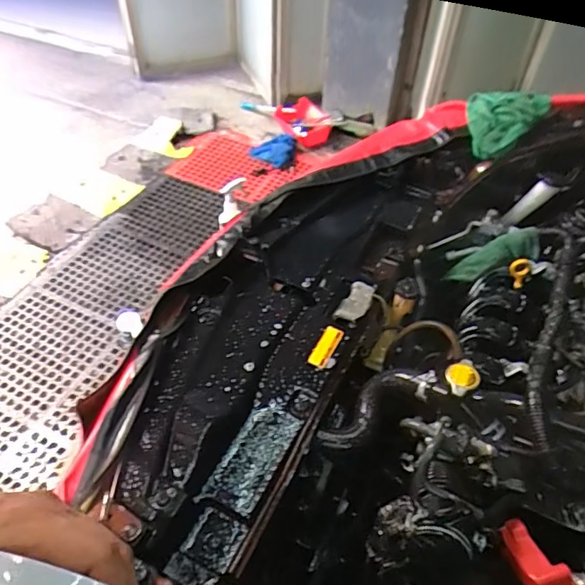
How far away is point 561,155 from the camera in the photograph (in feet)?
3.34

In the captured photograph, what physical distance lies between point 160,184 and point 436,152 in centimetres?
141.2

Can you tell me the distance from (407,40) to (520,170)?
1035 millimetres

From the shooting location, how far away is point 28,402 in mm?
1472

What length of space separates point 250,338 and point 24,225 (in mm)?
1622

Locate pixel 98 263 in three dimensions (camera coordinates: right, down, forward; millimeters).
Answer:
(-711, -105, 1868)

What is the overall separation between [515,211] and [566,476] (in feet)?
1.93

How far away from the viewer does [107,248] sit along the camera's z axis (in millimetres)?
1892

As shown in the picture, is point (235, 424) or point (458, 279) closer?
point (235, 424)

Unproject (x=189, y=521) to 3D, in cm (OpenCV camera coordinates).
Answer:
(-12.2, 27.1, 60.3)

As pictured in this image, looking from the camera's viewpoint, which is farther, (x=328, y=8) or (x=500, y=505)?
(x=328, y=8)

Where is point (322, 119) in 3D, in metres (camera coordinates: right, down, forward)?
(0.127, -0.725, 2.138)

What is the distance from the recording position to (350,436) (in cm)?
71.1

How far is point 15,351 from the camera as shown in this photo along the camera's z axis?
1576mm

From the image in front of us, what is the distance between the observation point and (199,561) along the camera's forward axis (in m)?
0.58

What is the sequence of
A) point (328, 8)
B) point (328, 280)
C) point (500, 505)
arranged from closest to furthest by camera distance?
point (500, 505), point (328, 280), point (328, 8)

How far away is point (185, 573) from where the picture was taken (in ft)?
1.87

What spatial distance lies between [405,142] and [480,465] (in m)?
0.63

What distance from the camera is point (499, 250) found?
3.128 ft

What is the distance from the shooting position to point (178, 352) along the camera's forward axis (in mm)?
716

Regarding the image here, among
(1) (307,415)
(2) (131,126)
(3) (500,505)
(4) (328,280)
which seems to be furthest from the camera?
(2) (131,126)

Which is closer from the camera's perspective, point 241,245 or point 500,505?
point 500,505

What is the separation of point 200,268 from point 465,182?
1.860 ft
